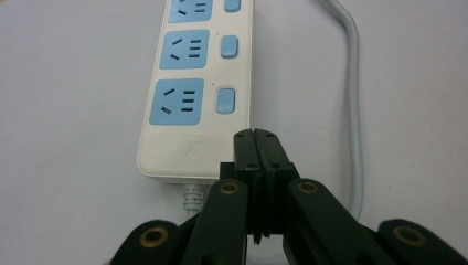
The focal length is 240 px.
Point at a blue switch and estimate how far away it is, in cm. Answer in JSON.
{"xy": [226, 93], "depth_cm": 15.6}
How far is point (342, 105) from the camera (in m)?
0.17
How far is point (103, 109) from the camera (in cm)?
20.0
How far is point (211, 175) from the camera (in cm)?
13.9
